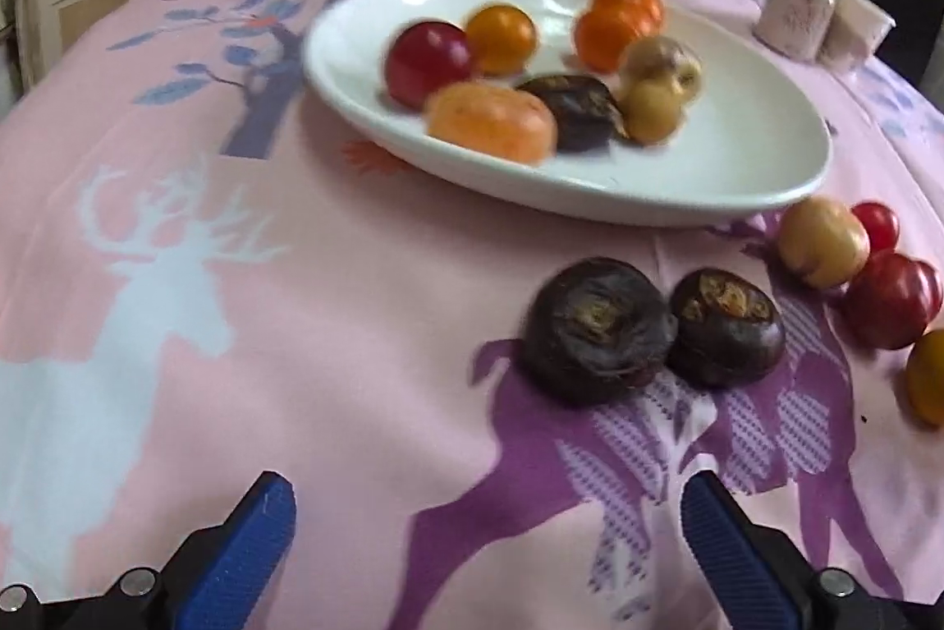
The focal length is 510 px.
**After a horizontal mirror of the image, is the dark brown fruit at (601, 328) found to the left or right of the paper cup?**
Right.

**Split the photo with one vertical cut so the dark brown fruit at (601, 328) and the paper cup land in different parts: is the paper cup in the right or left part?**
Right.

**If the camera wanted to lean toward the white plate at (751, 146), which way would it lean, right or left?**
Right.

**To drag a selection box from the center of the paper cup to the center of the dark brown fruit at (601, 328) in top-origin pixel coordinates, would the y displacement be negative or positive?**
Positive.

**With focus locked on the dark brown fruit at (601, 328), does the paper cup sit in front of the focus or behind the focus?**
Behind the focus.

**Would the dark brown fruit at (601, 328) need a longer hook than the paper cup to pull it in to the camera?**
No.

